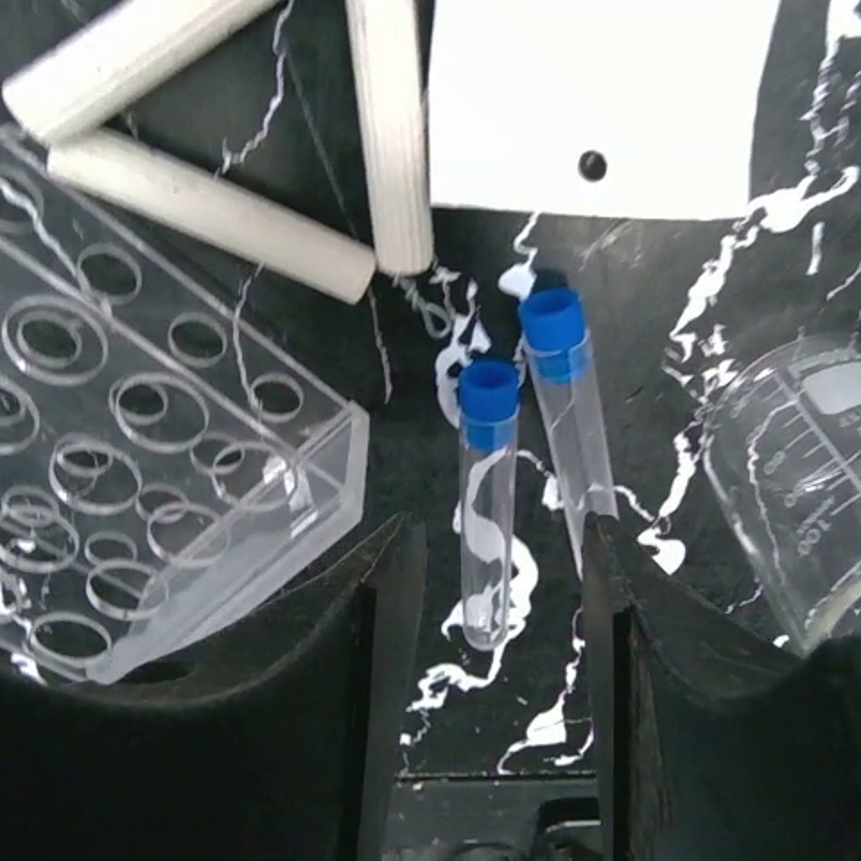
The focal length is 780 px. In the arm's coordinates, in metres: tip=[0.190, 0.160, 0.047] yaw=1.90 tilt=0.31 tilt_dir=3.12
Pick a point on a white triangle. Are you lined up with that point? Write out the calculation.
White triangle: at (217, 214)
Where the gripper would land: (488, 449)
Error right in the picture ≈ -0.046 m
Error up in the picture ≈ 0.055 m
Picture right, in the arm's axes = (cos(yaw), sin(yaw)) = (cos(1.90), sin(1.90)) = (-0.323, 0.946)
Picture up, in the arm's axes = (-sin(yaw), cos(yaw)) = (-0.946, -0.323)
Move = error right × picture right + error up × picture up = -0.046 × (-0.323, 0.946) + 0.055 × (-0.946, -0.323) = (-0.037, -0.061) m
New position = tip + move = (0.190, 0.160) + (-0.037, -0.061) = (0.153, 0.099) m
Length of the move = √((-0.037)² + (-0.061)²) = 0.071 m
Lined up (within 0.02 m)? 0.071 ≥ 0.02, so no
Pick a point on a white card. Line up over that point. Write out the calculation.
White card: at (605, 99)
Where the gripper would land: (488, 449)
Error right in the picture ≈ 0.023 m
Error up in the picture ≈ 0.071 m
Picture right, in the arm's axes = (cos(yaw), sin(yaw)) = (cos(1.90), sin(1.90)) = (-0.323, 0.946)
Picture up, in the arm's axes = (-sin(yaw), cos(yaw)) = (-0.946, -0.323)
Move = error right × picture right + error up × picture up = 0.023 × (-0.323, 0.946) + 0.071 × (-0.946, -0.323) = (-0.075, -0.001) m
New position = tip + move = (0.190, 0.160) + (-0.075, -0.001) = (0.115, 0.159) m
Length of the move = √((-0.075)² + (-0.001)²) = 0.075 m
Lined up before moving (within 0.02 m)? 0.075 ≥ 0.02, so no
